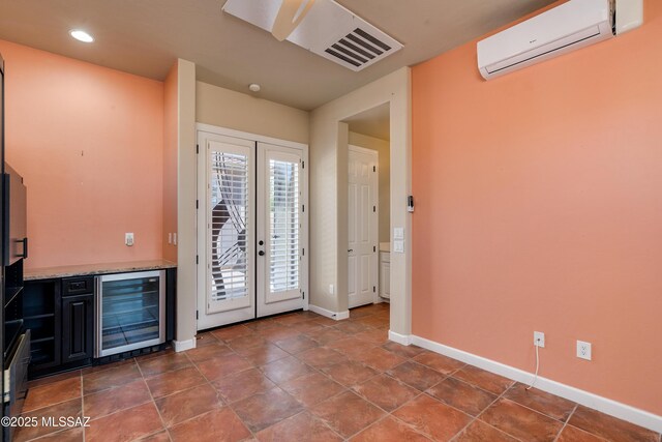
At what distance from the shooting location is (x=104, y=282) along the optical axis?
9.59 feet

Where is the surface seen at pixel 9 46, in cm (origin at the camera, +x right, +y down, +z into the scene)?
(-299, -163, 291)

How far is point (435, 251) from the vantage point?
126 inches

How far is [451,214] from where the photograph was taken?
3.08 m

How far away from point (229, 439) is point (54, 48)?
379 cm

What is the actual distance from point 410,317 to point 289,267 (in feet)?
6.06

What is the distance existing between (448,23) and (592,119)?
1349 mm

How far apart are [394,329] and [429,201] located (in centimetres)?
148

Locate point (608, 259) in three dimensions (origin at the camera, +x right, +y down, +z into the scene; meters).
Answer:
(1.94, 0.27, 2.19)

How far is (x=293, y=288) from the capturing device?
4.54 m

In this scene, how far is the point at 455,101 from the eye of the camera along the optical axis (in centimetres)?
305

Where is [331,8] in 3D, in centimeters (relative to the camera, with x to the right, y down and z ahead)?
(0, -161, 237)

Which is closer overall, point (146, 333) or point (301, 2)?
point (301, 2)

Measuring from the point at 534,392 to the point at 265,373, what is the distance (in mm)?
2183

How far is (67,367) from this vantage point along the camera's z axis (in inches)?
109

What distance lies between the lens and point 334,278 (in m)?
4.27

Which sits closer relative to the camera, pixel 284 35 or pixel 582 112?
pixel 284 35

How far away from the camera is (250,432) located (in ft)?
6.50

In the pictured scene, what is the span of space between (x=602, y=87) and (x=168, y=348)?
4447 mm

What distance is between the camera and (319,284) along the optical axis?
14.9 feet

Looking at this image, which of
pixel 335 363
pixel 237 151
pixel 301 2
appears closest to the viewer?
pixel 301 2

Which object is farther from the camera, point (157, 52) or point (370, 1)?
point (157, 52)

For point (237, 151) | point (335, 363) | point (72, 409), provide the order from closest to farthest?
1. point (72, 409)
2. point (335, 363)
3. point (237, 151)
